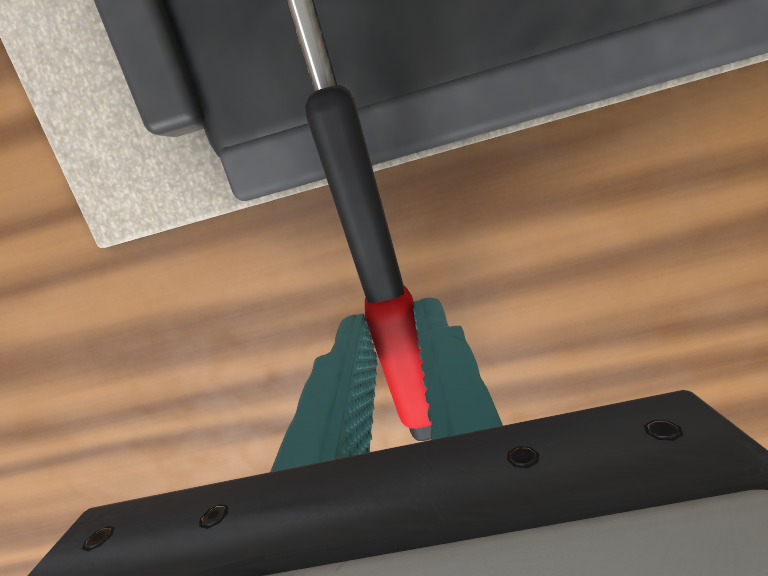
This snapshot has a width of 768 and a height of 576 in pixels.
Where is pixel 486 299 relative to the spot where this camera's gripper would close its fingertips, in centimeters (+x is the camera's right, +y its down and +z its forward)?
(5.7, -1.2, 6.9)

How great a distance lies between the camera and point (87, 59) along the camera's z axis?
21.3 centimetres

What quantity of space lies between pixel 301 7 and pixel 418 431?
191 mm

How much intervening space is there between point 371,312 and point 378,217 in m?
0.041

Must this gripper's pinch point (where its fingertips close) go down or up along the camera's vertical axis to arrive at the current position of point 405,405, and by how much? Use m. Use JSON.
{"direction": "down", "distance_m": 0.037}

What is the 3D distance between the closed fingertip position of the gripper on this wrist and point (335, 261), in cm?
8.0

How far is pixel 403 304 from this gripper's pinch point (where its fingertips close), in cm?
1.7

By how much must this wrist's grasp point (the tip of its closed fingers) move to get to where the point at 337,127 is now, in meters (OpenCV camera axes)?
(-0.020, -0.072, -0.047)

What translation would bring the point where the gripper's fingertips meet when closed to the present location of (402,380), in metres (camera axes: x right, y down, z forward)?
(0.004, 0.023, 0.007)

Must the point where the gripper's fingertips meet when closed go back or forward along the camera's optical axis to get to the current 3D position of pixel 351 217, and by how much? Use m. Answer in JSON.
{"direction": "back", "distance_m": 0.030}

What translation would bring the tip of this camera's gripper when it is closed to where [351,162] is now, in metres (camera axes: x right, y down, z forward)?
(-0.016, -0.063, -0.041)

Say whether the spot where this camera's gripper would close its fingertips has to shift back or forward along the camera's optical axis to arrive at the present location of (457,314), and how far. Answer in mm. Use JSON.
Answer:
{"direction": "forward", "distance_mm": 72}

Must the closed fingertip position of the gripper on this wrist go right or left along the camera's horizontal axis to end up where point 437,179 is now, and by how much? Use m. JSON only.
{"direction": "right", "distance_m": 0.025}

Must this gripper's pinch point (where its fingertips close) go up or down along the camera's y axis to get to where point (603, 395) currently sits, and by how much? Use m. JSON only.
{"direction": "down", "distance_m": 0.050}

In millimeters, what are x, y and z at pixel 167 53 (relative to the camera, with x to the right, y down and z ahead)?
(-89, -97, 173)

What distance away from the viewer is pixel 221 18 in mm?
175

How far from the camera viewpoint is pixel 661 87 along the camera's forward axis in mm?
213

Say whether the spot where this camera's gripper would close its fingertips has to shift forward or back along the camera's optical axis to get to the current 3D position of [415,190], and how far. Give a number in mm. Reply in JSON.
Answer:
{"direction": "forward", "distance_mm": 51}

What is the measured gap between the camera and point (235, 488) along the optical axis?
0.073 meters
